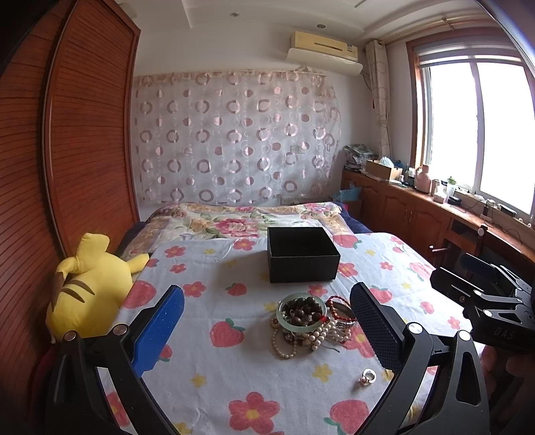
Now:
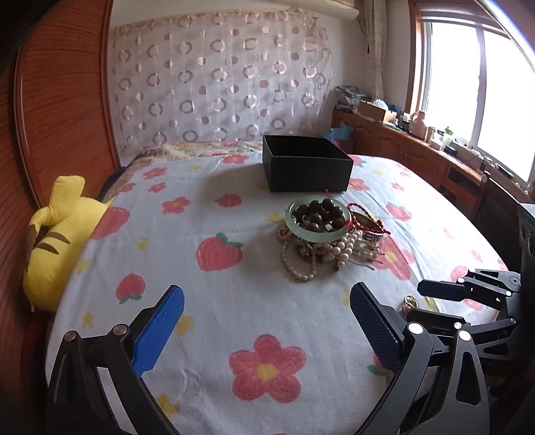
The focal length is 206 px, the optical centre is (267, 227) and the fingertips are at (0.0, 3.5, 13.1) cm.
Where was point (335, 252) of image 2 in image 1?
[311, 339]
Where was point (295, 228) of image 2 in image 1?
[282, 321]
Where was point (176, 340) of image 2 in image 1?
[193, 390]
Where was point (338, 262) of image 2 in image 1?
[312, 346]
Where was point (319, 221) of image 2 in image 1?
[301, 315]
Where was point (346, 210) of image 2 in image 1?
[324, 306]
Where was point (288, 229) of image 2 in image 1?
[278, 321]
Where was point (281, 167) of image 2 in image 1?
[278, 265]
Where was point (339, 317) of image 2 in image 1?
[307, 384]
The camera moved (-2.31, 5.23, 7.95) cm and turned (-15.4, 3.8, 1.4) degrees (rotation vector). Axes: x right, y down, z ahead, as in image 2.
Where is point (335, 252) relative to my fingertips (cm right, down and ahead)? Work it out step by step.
Same point in image 1: (311, 339)
Lens distortion: too large to triangulate
Estimated depth ≈ 19.1 cm
Right of the camera ≈ 6.6 cm
Down from the camera ≈ 2.4 cm
Offset = (right, down, depth) - fingertips = (6.6, 2.4, 19.1) - (0.0, 3.5, 13.1) = (6.6, -1.1, 6.0) cm
Between the fingers? no
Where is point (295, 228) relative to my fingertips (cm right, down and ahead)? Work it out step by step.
Same point in image 1: (282, 321)
Lens distortion: too large to triangulate
Estimated depth ≈ 19.9 cm
Right of the camera = (x - centre x) * depth / focal length = (295 - 267) * 19.9 / 206 = 2.7 cm
Down from the camera = (y - centre y) * depth / focal length = (228 - 227) * 19.9 / 206 = 0.1 cm
Offset = (right, down, depth) - fingertips = (2.7, 0.1, 19.9) - (0.0, 3.5, 13.1) = (2.7, -3.4, 6.8) cm
Between the fingers? no
